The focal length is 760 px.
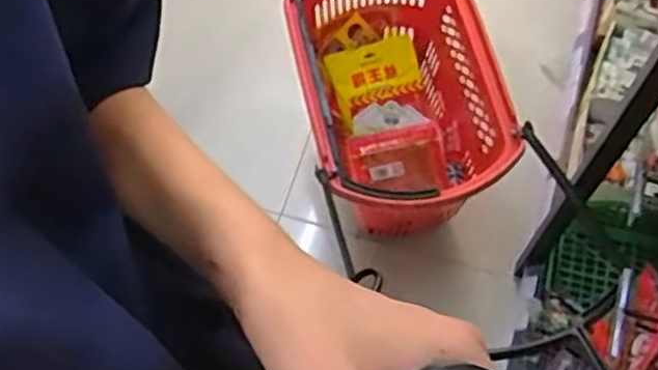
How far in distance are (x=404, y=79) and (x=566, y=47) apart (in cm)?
38.7

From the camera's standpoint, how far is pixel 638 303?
0.912 m

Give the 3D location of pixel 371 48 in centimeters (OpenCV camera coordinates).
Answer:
(8.3, -26.8, 147.6)

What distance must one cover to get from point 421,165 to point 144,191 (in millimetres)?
1118

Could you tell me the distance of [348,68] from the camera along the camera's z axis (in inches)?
57.63

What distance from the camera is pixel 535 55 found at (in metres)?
1.682

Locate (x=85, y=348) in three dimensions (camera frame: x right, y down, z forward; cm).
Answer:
(-8.1, 5.4, 25.6)

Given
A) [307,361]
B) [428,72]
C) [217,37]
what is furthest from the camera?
[217,37]

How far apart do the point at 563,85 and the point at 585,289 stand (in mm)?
484

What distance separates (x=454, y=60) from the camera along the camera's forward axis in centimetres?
135.7

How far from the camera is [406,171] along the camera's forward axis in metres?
1.435

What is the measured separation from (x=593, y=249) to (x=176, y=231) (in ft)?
3.730

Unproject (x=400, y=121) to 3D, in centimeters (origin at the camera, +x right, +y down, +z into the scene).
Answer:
(13.9, -12.3, 146.9)

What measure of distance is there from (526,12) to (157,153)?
5.102 feet

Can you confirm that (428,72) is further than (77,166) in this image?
Yes

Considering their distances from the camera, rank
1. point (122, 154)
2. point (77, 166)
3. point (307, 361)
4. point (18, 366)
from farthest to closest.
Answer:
1. point (122, 154)
2. point (77, 166)
3. point (307, 361)
4. point (18, 366)

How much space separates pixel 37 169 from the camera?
0.288 m

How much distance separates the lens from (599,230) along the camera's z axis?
4.599ft

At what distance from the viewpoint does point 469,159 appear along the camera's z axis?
139.7 cm

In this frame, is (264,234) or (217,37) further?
(217,37)

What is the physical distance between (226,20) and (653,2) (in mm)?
1079

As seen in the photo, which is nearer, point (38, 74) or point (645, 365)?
point (38, 74)

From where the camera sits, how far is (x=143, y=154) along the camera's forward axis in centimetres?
34.9
